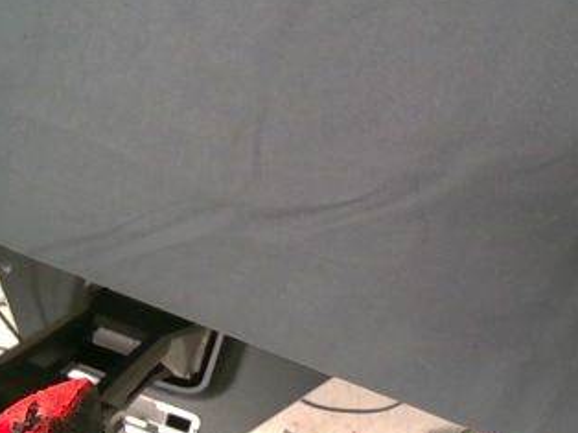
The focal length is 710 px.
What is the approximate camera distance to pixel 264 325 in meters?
0.345

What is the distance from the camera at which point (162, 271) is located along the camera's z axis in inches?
13.67

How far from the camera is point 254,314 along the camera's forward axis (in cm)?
34.4

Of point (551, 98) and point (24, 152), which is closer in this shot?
point (551, 98)

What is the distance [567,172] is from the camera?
0.936 feet

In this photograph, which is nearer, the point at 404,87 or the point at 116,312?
the point at 404,87

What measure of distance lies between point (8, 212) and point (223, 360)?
2.348 feet

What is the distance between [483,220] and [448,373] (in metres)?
0.080

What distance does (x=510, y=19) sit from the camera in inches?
10.67

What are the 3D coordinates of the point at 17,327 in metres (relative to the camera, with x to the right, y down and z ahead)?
(-0.407, 0.168, 1.136)

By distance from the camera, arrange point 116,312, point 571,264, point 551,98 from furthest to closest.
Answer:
point 116,312, point 571,264, point 551,98

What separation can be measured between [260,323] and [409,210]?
0.093m

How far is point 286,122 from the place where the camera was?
1.007ft

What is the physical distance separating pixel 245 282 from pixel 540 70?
0.537 ft

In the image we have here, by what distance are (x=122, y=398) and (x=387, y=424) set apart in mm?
774

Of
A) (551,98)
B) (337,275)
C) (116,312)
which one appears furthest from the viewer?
(116,312)

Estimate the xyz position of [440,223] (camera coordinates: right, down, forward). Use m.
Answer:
(0.067, 0.003, 0.307)

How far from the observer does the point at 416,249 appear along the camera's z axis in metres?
0.314

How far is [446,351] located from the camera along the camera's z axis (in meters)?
0.327

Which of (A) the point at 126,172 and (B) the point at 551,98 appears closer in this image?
(B) the point at 551,98

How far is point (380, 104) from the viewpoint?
295 mm

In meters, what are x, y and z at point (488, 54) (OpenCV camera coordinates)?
(0.081, -0.066, 0.278)

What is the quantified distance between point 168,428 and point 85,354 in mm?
261
